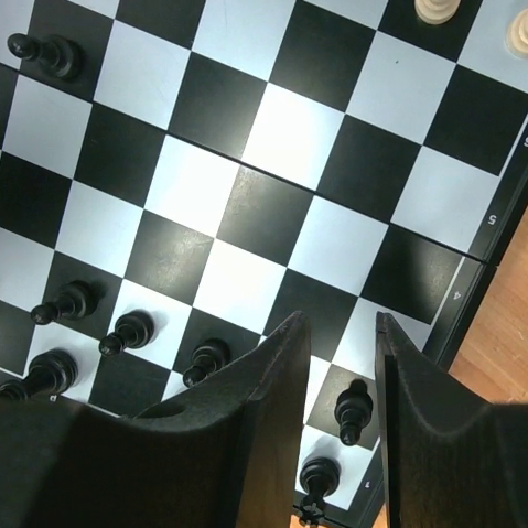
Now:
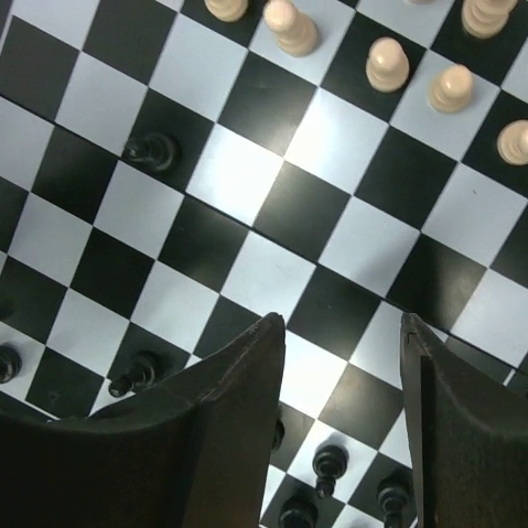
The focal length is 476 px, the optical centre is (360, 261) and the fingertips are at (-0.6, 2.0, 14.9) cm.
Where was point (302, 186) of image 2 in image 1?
[214, 79]
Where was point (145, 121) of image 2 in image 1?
[39, 25]
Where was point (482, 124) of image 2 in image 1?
out of view
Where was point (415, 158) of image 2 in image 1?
[329, 32]
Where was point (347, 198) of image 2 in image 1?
[263, 86]
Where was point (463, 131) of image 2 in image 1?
out of view
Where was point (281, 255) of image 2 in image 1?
[202, 157]
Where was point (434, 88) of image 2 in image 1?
out of view
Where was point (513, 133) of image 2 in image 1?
out of view
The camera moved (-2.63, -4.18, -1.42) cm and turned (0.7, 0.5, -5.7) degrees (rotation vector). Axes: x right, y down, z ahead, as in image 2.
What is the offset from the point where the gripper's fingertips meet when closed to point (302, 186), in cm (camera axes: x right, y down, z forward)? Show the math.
Same point in image 1: (214, 79)
Lens distortion: small
Corrected for the turn = (214, 79) rotated by (-0.7, -0.5, 5.7) degrees = (229, 71)
Shift in y = 71 − 186 = -115 px
Pixels from centre = 71 − 261 = -190 px
Depth = (focal length × move down − pixels from centre × move ahead) / shift = (476 × (-4.18) − (-190) × (-1.42)) / (-115) = (-1989.68 − 269.8) / (-115) = -2259.48 / (-115) = 19.6 cm
Right of the camera = (x − centre x) × depth / focal length = (302 − 360) × 19.6 / 476 = -2.4 cm
Down from the camera = (y − centre y) × depth / focal length = (186 − 261) × 19.6 / 476 = -3.1 cm
Offset = (right, down, depth) − fingertips = (-2.4, -3.1, 19.6) − (-0.6, 2.0, 14.9) = (-1.8, -5.1, 4.7) cm
Between the fingers? no
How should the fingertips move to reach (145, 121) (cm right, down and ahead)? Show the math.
Same point in image 1: (39, 25)
Lens distortion: small
Corrected for the turn = (39, 25) rotated by (-0.7, -0.5, 5.7) degrees = (60, 0)
Shift in y = 0 − 121 = -121 px
Pixels from centre = 0 − 261 = -261 px
Depth = (focal length × move down − pixels from centre × move ahead) / shift = (476 × (-4.18) − (-261) × (-1.42)) / (-121) = (-1989.68 − 370.62) / (-121) = -2360.3 / (-121) = 19.5 cm
Right of the camera = (x − centre x) × depth / focal length = (145 − 360) × 19.5 / 476 = -8.8 cm
Down from the camera = (y − centre y) × depth / focal length = (121 − 261) × 19.5 / 476 = -5.7 cm
Offset = (right, down, depth) − fingertips = (-8.8, -5.7, 19.5) − (-0.6, 2.0, 14.9) = (-8.2, -7.7, 4.6) cm
Between the fingers? no
